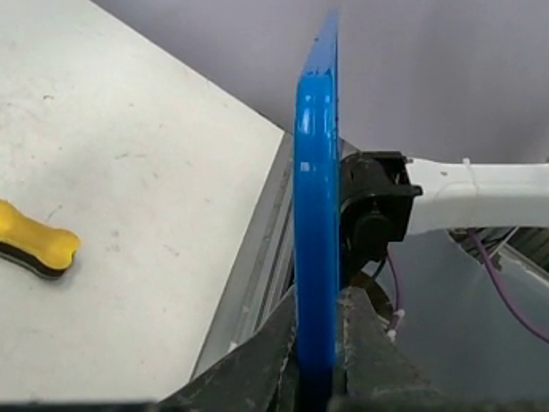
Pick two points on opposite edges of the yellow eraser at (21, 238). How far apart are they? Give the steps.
Real size ≈ 3.2 cm
Edge pixels: (12, 260), (31, 219)
Size in pixels = √((31 - 12)² + (260 - 219)²) = 45 px
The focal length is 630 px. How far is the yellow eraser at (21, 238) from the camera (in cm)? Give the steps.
Distance from the camera = focal length × real size / size in pixels = 630 × 3.2 / 45 = 44.8 cm
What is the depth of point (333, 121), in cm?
8.6
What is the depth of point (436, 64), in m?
0.83
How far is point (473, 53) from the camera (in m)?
0.82
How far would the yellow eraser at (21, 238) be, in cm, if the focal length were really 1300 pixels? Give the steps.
Distance from the camera = focal length × real size / size in pixels = 1300 × 3.2 / 45 = 92.4 cm
